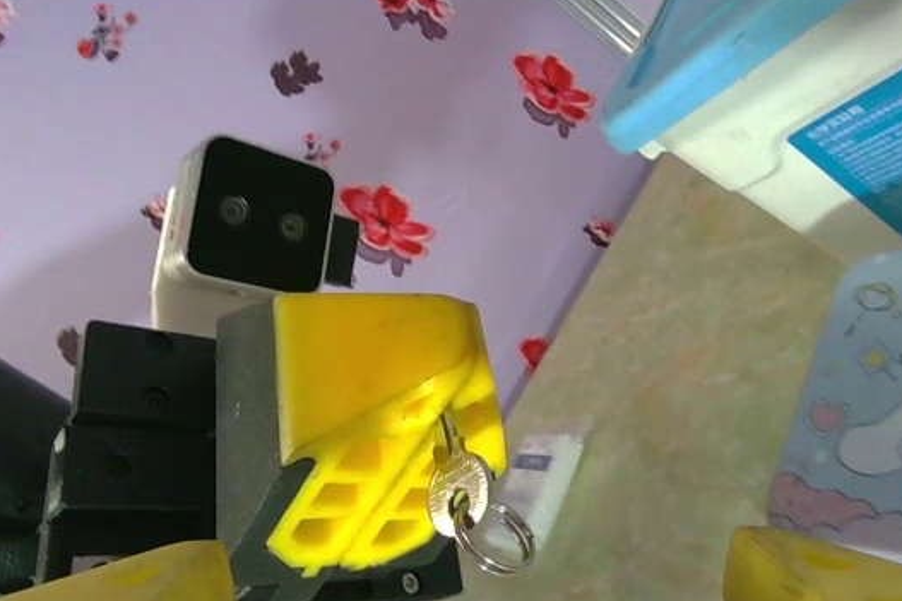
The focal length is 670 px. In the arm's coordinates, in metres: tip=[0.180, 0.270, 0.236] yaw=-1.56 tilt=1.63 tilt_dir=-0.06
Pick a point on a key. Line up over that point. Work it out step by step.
Key: at (456, 493)
Where the gripper would land: below the image
Offset right in the image ≈ -0.007 m
Offset up in the image ≈ 0.026 m
Image right, in the arm's axes = (cos(yaw), sin(yaw)) = (cos(-1.56), sin(-1.56)) = (0.011, -1.000)
Image up, in the arm's axes = (-sin(yaw), cos(yaw)) = (1.000, 0.011)
Move = offset right · image right + offset up · image up = -0.007 · (0.011, -1.000) + 0.026 · (1.000, 0.011) = (0.026, 0.007) m
New position = tip + move = (0.180, 0.270) + (0.026, 0.007) = (0.206, 0.277) m
Length of the move = √(0.026² + 0.007²) = 0.027 m
Lined up before moving (within 0.02 m)? 0.027 ≥ 0.02, so no
